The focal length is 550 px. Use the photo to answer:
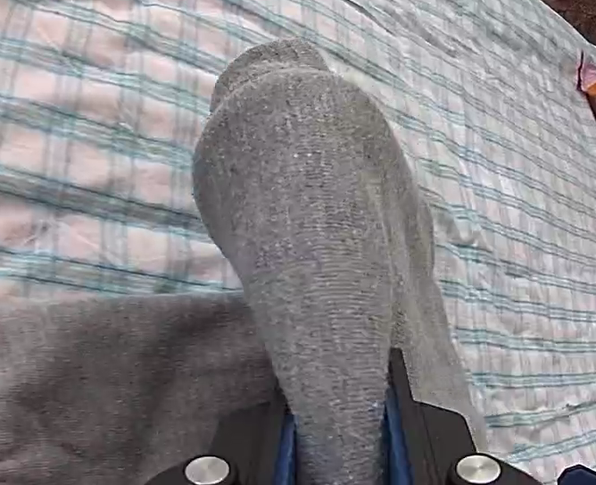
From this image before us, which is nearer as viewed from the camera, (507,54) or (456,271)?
(456,271)

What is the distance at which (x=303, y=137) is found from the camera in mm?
118

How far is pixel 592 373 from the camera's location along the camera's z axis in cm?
52.2

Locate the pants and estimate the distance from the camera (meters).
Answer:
(318,216), 0.113 meters

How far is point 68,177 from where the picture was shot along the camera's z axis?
22.8cm

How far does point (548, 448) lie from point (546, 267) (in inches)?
7.40

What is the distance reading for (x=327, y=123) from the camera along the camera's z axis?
0.397 feet

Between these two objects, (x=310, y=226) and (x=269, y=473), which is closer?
(x=269, y=473)

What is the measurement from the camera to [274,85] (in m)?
0.124

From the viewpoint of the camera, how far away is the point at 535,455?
1.309ft

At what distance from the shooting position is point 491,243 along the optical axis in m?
0.453

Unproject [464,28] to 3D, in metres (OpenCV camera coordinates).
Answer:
(0.187, -0.245, 0.574)

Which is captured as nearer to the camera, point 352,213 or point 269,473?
point 269,473

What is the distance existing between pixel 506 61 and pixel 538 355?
1.211ft

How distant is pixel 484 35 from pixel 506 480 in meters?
0.626

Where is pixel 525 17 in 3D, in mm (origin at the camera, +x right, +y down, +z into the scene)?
(314, -315, 676)

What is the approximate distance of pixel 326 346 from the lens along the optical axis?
10.2cm
